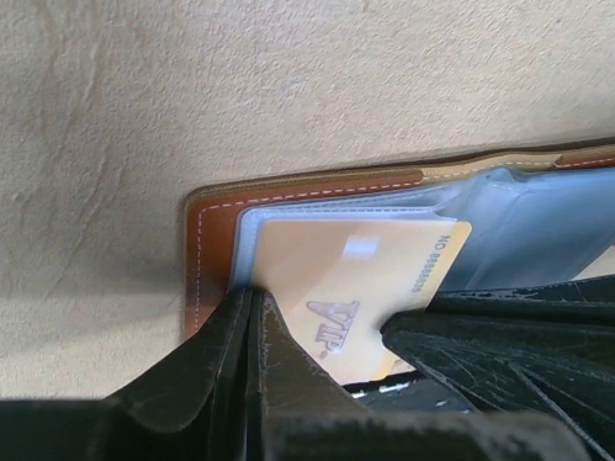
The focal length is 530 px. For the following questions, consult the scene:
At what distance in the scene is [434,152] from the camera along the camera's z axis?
133 mm

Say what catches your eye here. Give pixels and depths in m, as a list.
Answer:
- gold credit card [353, 274]: 0.147 m

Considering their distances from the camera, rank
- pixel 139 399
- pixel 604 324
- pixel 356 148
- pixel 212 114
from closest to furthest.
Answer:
pixel 139 399, pixel 212 114, pixel 356 148, pixel 604 324

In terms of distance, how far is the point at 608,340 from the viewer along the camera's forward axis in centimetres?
14.0

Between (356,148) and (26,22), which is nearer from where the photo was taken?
(26,22)

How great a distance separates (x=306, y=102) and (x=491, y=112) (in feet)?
0.166

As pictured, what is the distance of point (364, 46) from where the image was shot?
10.0cm

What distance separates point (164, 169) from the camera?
106mm

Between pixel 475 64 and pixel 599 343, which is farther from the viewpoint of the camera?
pixel 599 343

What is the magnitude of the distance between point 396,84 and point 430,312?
3.23 inches

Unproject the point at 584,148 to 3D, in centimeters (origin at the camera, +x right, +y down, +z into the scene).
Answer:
(7.9, -2.3, 15.3)

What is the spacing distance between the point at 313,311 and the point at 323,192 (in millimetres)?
46

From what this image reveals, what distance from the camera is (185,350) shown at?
0.097 m

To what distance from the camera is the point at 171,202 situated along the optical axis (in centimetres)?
11.4

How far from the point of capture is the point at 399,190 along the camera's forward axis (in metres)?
0.132

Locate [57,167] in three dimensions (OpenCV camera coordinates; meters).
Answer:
(-0.047, -0.012, 0.096)

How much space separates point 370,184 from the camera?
0.128 metres

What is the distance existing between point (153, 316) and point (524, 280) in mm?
129
